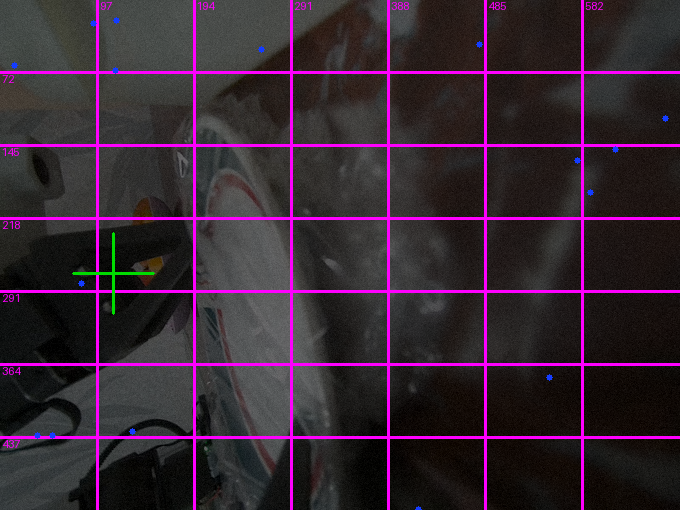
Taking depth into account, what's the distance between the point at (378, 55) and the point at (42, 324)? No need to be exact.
About 7 in, straight-line.

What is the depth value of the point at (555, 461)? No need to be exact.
Looks like 2 in.

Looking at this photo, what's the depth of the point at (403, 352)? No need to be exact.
That's 3 in.

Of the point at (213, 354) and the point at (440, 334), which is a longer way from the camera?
The point at (213, 354) is deeper.

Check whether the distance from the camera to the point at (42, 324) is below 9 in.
yep

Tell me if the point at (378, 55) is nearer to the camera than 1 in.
nope

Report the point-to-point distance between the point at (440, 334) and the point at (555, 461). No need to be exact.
roughly 1 in

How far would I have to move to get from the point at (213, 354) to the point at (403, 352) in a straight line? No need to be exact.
Best guess: 6 in.

